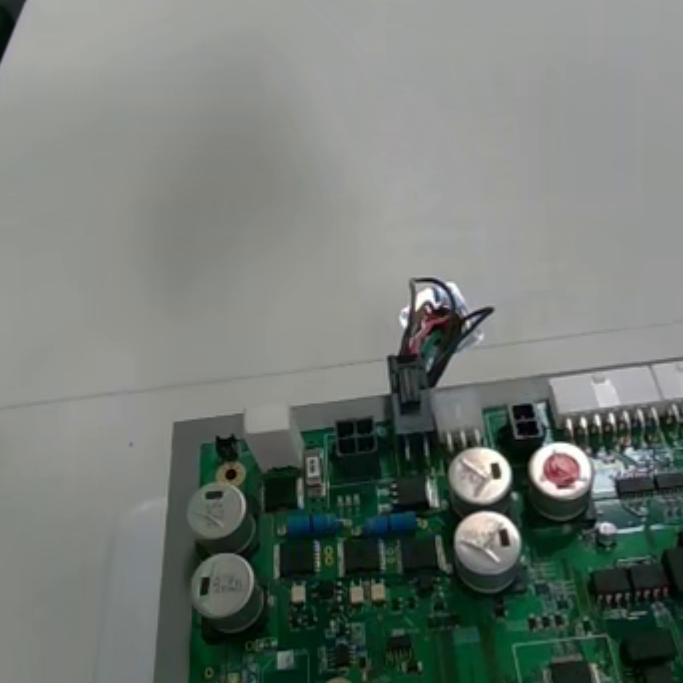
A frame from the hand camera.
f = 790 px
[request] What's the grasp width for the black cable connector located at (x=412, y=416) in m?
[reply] 0.012 m
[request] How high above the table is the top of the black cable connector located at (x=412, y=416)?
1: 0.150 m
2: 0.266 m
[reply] 1
